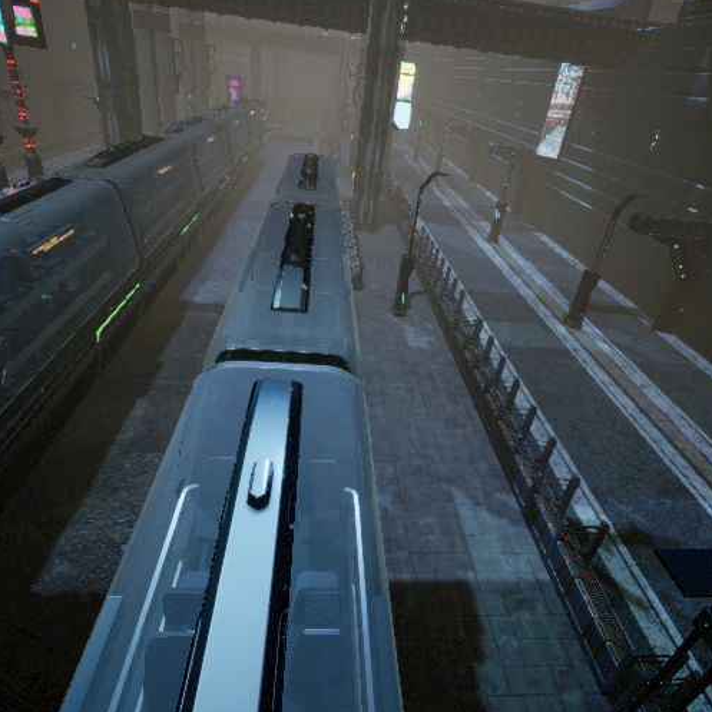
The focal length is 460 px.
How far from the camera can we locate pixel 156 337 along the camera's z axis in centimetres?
1730

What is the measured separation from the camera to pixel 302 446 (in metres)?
7.14

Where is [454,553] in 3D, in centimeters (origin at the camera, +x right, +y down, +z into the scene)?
(206, 407, 980)

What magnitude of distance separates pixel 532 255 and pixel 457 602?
22681mm

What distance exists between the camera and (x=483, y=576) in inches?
371

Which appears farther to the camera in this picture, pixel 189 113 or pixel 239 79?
pixel 239 79

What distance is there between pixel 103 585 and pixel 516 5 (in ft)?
91.5

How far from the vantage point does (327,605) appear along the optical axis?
4577mm

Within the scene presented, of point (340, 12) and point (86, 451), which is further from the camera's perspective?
point (340, 12)

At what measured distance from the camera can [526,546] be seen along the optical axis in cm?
1013

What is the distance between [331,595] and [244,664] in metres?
1.55

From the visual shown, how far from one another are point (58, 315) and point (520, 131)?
1397 inches

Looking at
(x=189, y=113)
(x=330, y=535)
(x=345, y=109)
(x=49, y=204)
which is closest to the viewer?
(x=330, y=535)

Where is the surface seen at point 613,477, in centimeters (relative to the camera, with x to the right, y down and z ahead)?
(676, 314, 1214)

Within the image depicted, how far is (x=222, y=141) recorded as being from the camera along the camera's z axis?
27.8 m

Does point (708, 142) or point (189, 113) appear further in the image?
point (189, 113)

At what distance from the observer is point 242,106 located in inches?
1763

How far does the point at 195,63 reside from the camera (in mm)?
38543

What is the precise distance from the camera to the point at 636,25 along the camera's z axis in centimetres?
2232

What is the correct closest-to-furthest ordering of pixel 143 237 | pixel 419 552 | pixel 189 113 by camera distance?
pixel 419 552
pixel 143 237
pixel 189 113

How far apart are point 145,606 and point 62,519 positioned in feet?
24.9

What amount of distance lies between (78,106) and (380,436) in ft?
162

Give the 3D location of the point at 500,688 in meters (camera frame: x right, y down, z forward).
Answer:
(2.37, 5.40, 7.84)
